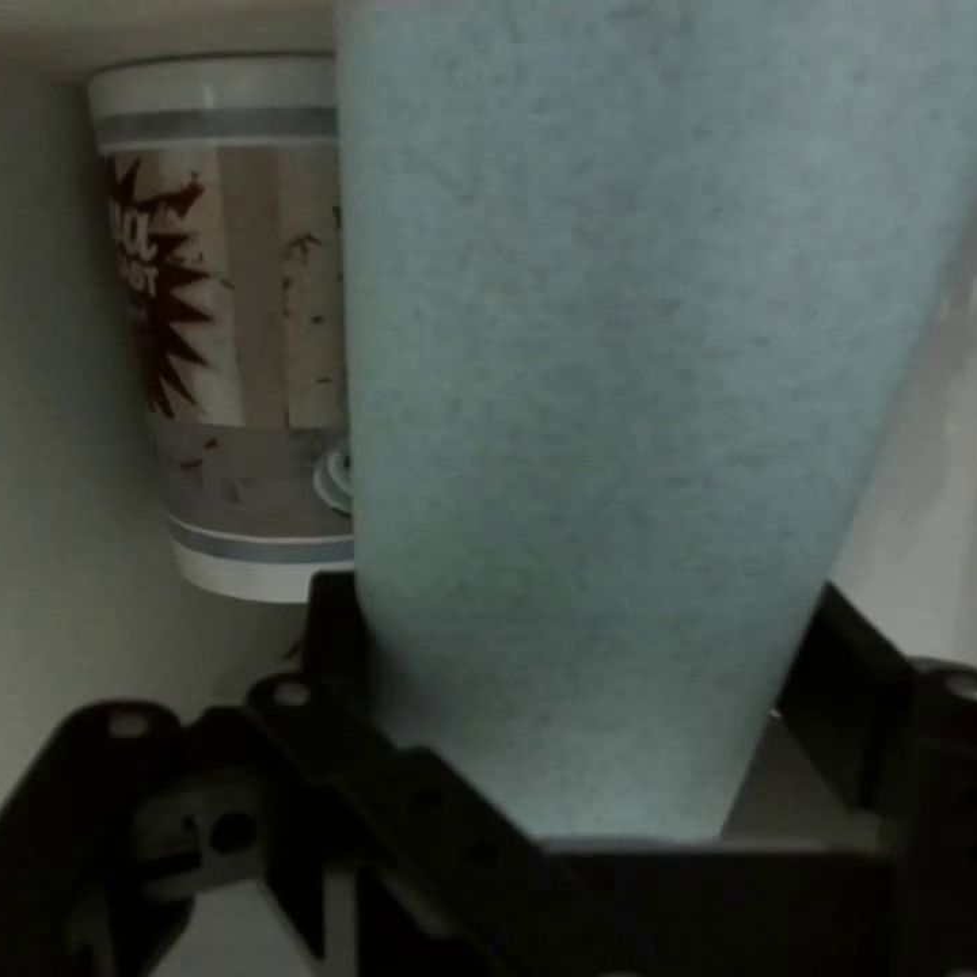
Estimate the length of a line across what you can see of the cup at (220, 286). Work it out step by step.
Real size ≈ 11.2 cm
Edge pixels: (210, 58), (234, 596)
Apparent size = √((234 - 210)² + (596 - 58)²) = 539 px
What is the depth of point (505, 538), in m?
0.122
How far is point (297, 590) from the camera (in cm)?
22.3
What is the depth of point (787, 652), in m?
0.136
